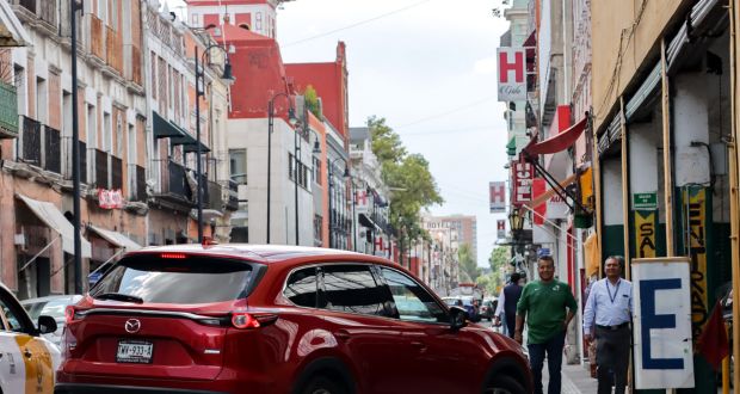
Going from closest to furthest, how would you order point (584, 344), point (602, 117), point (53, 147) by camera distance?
point (602, 117) < point (584, 344) < point (53, 147)

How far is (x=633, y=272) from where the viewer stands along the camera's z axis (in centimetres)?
1287

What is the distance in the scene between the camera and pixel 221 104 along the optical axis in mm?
66188

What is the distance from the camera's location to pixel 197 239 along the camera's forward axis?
59.1m

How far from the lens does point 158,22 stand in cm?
5294

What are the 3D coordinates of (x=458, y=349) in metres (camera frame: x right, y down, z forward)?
(0.71, 1.21, 13.48)

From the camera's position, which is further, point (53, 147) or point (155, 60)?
point (155, 60)

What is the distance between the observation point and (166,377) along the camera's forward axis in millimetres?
11211

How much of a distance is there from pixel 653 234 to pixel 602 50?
362 cm

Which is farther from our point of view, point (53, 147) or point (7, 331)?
point (53, 147)

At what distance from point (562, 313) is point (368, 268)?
16.8ft

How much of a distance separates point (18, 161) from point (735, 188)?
2523 centimetres

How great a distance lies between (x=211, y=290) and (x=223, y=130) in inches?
2181

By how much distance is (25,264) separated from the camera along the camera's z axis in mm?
36031

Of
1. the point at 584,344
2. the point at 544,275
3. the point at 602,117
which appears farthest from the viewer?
the point at 584,344

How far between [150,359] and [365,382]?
1667 mm

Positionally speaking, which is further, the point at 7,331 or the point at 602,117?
the point at 602,117

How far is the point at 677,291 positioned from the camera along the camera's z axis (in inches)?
497

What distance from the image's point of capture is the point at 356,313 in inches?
487

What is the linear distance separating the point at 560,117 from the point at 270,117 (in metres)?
33.3

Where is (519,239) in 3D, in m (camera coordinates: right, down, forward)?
(6.20, 1.75, 70.12)

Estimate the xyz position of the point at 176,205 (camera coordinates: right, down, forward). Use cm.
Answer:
(-614, 28, 5369)

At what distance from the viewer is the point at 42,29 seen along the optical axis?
3766 centimetres
